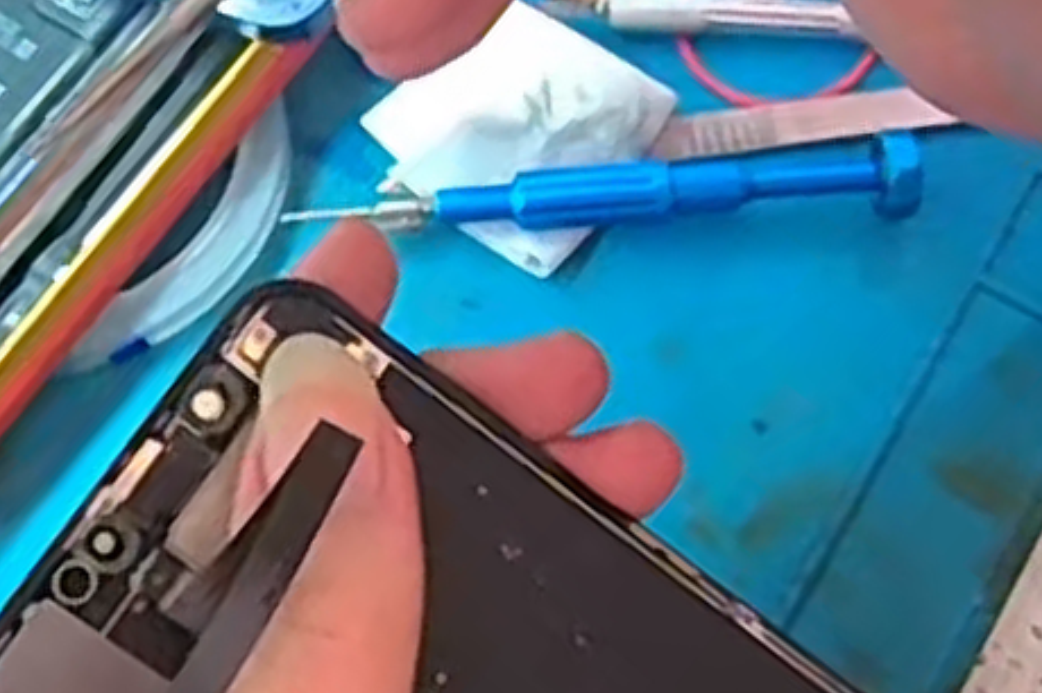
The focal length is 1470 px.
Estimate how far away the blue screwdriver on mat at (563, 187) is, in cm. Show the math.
Endpoints: (284, 215), (923, 190)
Real size ≈ 12.6 cm
Apparent size = √((923 - 284)² + (215 - 190)²) = 639 px
Depth = focal length · real size / apparent size = 1470 · 12.6 / 639 = 29.0 cm
